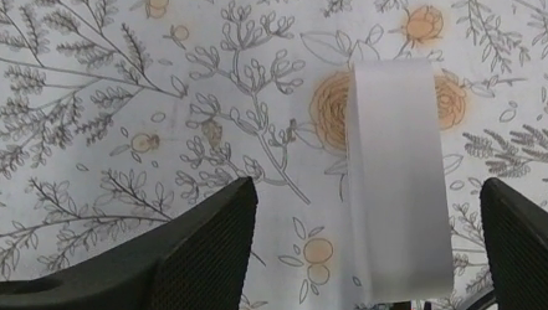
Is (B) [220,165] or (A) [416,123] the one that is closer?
(A) [416,123]

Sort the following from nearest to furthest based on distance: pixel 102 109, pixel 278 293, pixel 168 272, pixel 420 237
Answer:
pixel 168 272 → pixel 420 237 → pixel 278 293 → pixel 102 109

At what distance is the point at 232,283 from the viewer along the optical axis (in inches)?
5.11

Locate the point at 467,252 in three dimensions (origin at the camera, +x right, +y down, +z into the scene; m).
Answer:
(0.087, 0.044, 0.233)

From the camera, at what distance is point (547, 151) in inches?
9.19

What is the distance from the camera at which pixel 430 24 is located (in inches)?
9.78

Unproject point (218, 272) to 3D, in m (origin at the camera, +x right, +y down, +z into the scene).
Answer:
(-0.011, 0.025, 0.119)

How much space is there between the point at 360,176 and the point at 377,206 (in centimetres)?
1.1

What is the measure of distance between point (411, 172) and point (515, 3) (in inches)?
6.16

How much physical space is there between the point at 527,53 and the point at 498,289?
6.25 inches

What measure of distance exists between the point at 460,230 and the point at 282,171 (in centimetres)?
8.5

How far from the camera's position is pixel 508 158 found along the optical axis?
0.773 feet

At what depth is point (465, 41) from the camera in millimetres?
245

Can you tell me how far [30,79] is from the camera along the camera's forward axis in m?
0.268

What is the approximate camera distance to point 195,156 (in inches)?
9.99

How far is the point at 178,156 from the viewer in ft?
0.836

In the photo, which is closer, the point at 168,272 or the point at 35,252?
the point at 168,272

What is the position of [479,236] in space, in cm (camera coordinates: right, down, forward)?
(9.3, 3.7, 23.3)

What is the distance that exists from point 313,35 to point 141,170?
0.329 feet

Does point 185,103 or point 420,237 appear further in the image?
point 185,103

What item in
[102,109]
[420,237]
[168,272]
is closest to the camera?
[168,272]

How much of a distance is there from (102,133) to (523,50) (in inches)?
7.95

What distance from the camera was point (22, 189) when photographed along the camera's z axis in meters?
0.261
